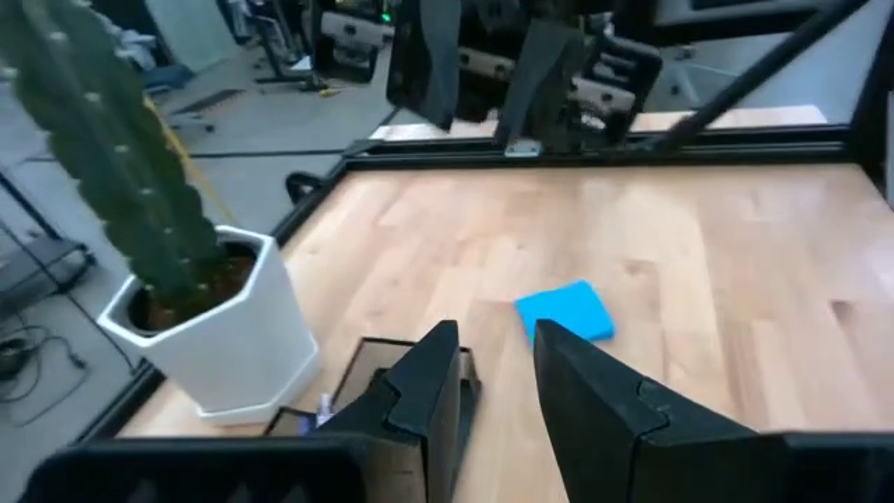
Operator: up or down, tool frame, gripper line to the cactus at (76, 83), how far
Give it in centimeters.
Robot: Up by 6.1 centimetres
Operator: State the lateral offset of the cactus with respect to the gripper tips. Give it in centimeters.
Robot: Left by 22.7 centimetres
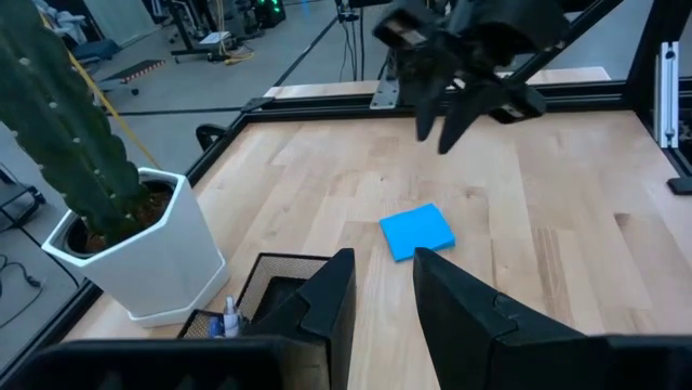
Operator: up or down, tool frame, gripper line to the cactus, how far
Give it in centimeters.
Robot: Up by 2.1 centimetres
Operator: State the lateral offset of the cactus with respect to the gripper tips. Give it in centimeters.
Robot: Left by 24.1 centimetres
